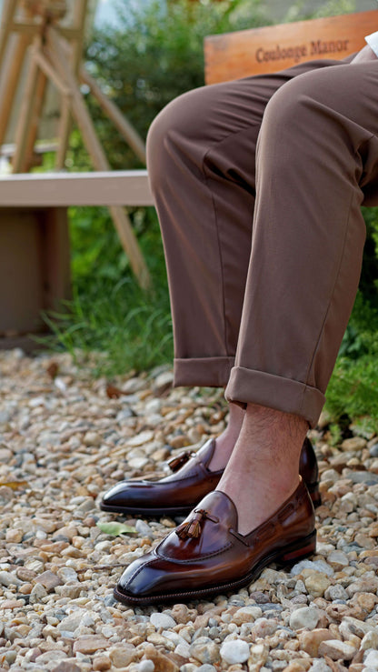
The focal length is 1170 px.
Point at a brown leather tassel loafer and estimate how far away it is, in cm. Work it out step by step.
Location: (189, 486)
Opposite edges: (102, 500), (316, 462)
Span in the image = sqrt((316 - 102)**2 + (500 - 462)**2) = 217 px
True span ~ 30.0 cm
Distance = focal length * true span / span in the image = 1170 * 30.0 / 217 = 161.8 cm
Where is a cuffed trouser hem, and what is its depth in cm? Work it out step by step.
Location: (274, 393)
Opposite edges: (229, 380), (322, 406)
Span in the image = sqrt((322 - 229)**2 + (406 - 380)**2) = 97 px
True span ~ 11.2 cm
Distance = focal length * true span / span in the image = 1170 * 11.2 / 97 = 135.1 cm
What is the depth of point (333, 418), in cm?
195.9
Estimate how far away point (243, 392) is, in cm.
137.1
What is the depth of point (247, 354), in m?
1.382
